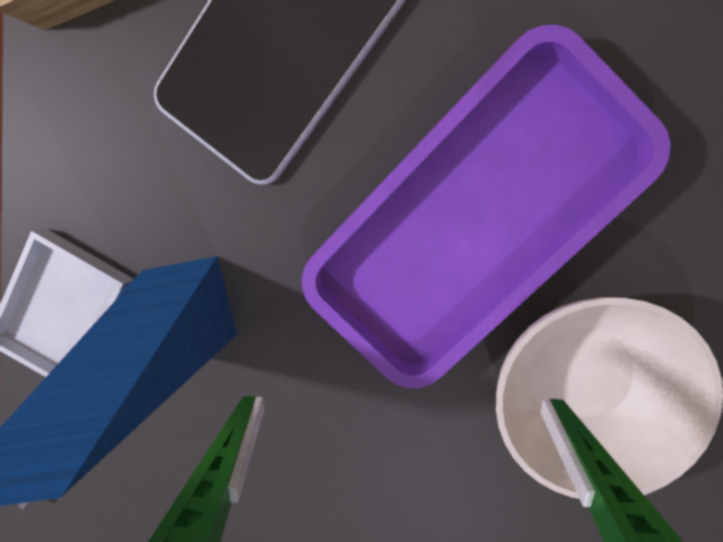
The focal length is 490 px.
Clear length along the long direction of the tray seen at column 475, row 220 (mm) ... 161
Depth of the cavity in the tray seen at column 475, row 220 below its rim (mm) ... 17
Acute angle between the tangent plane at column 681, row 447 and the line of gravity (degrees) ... 14
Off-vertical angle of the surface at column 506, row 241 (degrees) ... 90
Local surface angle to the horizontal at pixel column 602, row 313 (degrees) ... 52
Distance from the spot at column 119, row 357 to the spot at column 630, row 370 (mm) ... 249
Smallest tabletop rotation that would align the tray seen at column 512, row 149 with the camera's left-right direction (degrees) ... 46
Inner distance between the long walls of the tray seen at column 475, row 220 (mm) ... 76
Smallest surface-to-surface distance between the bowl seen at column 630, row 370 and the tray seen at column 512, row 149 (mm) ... 11
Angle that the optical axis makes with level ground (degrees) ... 78
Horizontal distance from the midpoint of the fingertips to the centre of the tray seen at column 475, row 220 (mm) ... 57
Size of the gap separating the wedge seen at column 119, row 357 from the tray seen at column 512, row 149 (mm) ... 49
